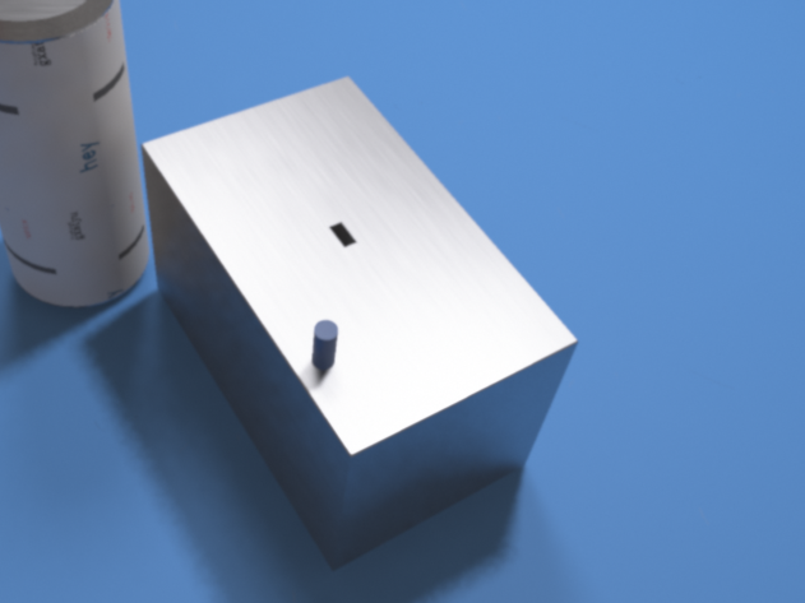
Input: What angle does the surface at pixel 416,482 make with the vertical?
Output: 0°
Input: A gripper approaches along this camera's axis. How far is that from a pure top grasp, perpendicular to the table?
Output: 38°
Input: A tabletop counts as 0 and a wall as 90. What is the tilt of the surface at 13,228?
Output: 89°
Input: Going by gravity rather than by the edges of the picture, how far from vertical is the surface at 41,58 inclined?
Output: 0°
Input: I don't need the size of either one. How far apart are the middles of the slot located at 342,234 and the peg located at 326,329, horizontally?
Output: 5 cm
